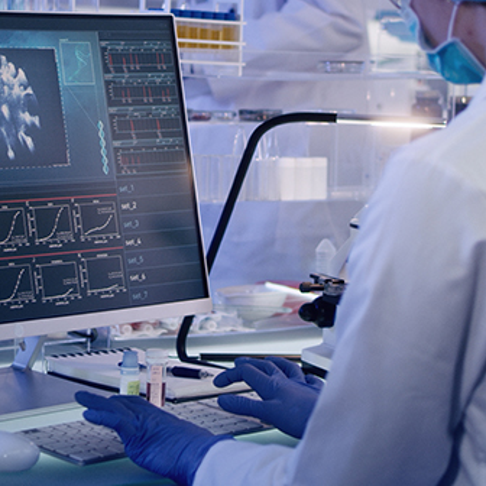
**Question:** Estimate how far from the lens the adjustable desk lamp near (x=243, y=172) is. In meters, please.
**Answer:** 2.615 meters

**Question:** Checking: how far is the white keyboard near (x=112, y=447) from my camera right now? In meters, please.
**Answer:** 2.142 meters

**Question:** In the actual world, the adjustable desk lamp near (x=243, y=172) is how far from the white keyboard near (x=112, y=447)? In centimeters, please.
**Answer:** 57.0 centimeters

